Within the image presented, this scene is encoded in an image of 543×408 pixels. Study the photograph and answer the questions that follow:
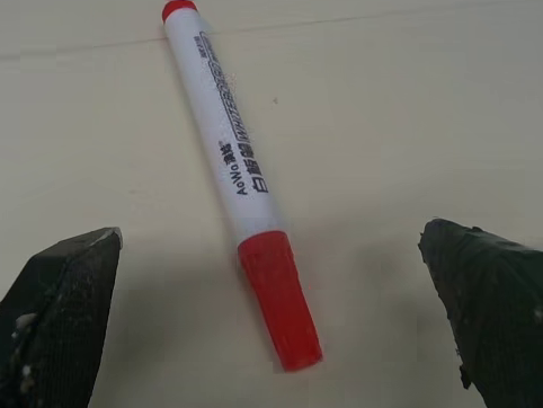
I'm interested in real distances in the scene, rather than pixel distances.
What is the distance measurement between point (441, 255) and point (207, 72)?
9.3cm

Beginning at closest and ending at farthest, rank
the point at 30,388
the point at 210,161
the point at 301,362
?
the point at 30,388, the point at 301,362, the point at 210,161

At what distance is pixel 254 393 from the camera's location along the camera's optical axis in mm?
106

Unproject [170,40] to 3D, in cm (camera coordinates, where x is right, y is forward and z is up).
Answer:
(-3.7, 15.9, 6.0)

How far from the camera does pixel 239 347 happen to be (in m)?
0.112

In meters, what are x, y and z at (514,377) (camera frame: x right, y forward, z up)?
(0.038, 0.073, -0.027)

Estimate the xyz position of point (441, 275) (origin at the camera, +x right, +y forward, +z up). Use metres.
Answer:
(0.036, 0.097, -0.015)

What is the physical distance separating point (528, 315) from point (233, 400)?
0.065 meters

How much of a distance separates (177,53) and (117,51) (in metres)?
0.026

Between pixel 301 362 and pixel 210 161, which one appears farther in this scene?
pixel 210 161

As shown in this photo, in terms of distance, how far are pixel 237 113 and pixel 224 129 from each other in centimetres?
1.0

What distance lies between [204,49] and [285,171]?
0.052m

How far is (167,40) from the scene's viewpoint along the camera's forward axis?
0.553 feet

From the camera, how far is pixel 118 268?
0.384ft

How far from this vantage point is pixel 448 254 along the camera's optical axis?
94 millimetres

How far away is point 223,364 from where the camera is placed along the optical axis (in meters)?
0.108

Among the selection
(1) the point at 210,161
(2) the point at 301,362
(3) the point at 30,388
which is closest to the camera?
(3) the point at 30,388

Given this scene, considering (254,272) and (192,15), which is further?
(192,15)

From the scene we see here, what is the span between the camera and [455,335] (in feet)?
0.302

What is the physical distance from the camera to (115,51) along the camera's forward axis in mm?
163

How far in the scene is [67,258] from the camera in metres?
0.073

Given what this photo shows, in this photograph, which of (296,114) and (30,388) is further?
(296,114)
